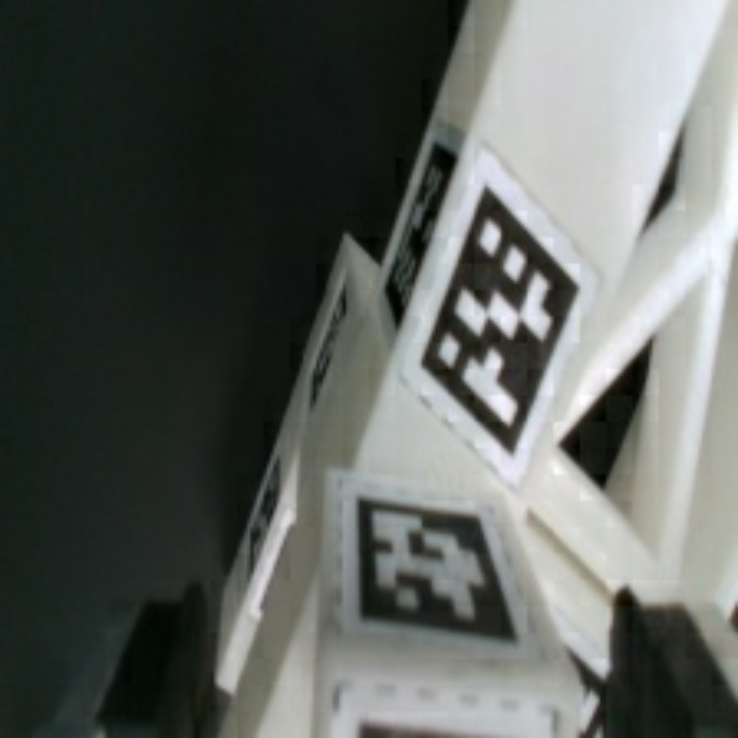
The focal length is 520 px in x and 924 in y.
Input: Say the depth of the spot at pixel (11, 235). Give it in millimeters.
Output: Around 173 millimeters
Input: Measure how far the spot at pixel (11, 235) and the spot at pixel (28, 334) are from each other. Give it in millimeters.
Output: Around 19 millimeters
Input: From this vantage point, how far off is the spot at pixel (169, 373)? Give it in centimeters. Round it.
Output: Around 19 centimeters
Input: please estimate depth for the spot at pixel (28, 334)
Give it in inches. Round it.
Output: Around 7 inches
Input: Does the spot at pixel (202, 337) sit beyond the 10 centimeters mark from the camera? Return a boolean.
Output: True
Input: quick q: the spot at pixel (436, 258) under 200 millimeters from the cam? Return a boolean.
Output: True
